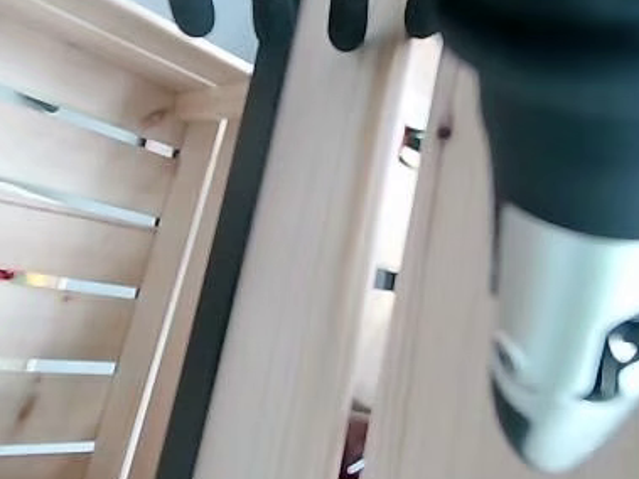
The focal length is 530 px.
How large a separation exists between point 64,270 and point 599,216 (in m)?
0.435

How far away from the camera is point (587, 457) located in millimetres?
91

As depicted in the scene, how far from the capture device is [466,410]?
0.106 m

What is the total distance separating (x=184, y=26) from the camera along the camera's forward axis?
0.151 metres

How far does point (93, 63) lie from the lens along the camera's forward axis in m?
0.428

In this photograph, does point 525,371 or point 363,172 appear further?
point 363,172

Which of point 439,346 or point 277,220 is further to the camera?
point 277,220

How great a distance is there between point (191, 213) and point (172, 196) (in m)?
0.042

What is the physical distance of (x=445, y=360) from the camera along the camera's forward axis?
110 mm

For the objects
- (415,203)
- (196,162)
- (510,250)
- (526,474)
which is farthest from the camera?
(196,162)

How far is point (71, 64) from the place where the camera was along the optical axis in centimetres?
41.8

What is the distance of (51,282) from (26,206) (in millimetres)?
62

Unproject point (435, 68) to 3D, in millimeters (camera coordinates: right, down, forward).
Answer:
(31, -46, 140)

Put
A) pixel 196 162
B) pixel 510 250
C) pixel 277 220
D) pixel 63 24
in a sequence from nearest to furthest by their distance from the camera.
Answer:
pixel 510 250
pixel 277 220
pixel 63 24
pixel 196 162

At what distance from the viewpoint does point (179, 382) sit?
0.566ft

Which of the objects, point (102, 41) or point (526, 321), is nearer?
point (526, 321)

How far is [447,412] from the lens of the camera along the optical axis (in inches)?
4.26

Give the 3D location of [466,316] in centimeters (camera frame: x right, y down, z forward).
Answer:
(3.0, 1.6, 11.0)

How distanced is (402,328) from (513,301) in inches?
1.85

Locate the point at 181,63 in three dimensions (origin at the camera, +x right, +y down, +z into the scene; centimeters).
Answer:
(-10.7, -13.7, 40.6)

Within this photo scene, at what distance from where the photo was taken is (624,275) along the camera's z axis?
6.2 centimetres

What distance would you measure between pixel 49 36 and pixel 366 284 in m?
0.390

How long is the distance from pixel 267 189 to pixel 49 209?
31.7cm
